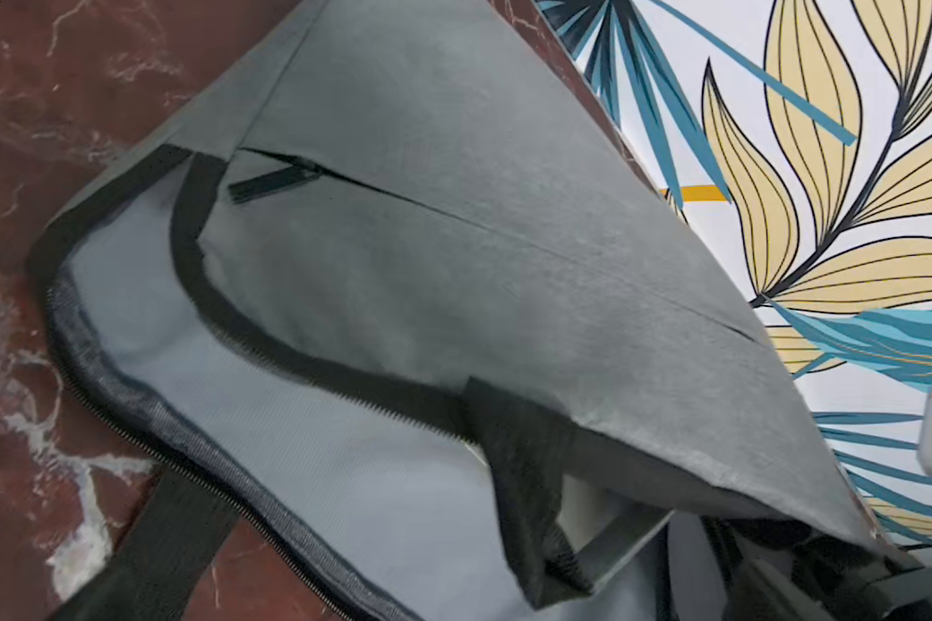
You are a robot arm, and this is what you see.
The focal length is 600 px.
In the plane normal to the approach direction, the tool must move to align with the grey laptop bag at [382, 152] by 20 millimetres to the left and 11 millimetres up.
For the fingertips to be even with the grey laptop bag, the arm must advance 171 millimetres.
